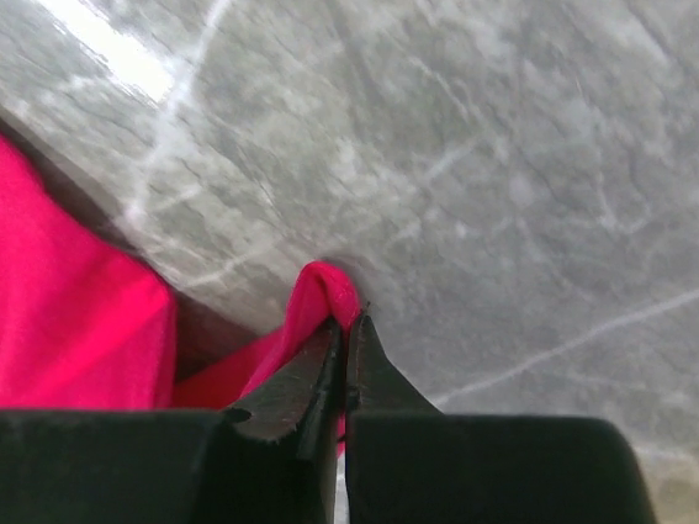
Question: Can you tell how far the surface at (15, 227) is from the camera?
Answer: 0.134 m

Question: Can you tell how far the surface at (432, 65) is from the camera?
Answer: 0.114 m

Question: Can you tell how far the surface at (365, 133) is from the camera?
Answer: 0.123 m

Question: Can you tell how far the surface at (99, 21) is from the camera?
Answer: 0.112 m

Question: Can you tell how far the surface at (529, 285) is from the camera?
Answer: 0.143 m

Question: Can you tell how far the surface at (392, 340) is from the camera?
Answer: 0.155 m

